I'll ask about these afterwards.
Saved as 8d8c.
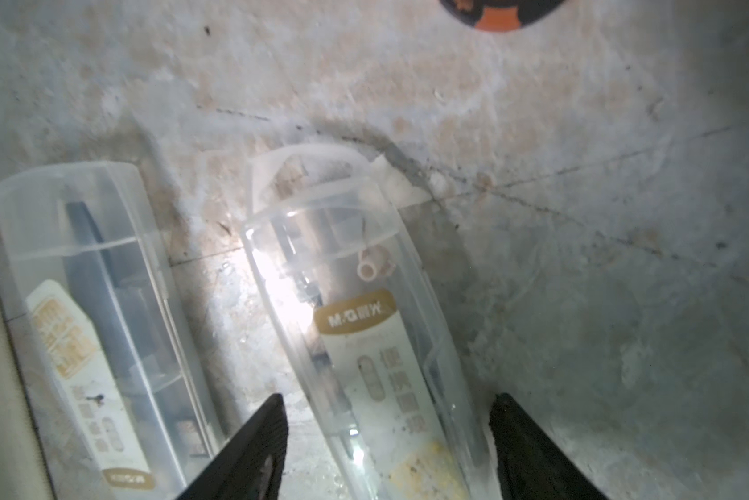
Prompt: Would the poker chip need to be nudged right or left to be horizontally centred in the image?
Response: left

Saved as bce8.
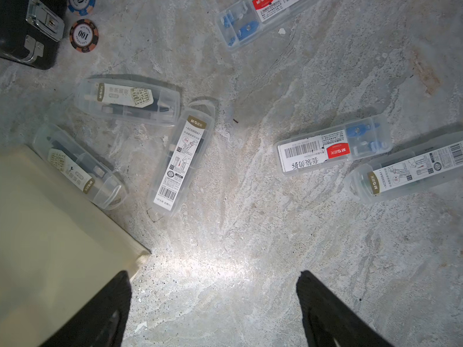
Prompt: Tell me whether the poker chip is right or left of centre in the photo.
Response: left

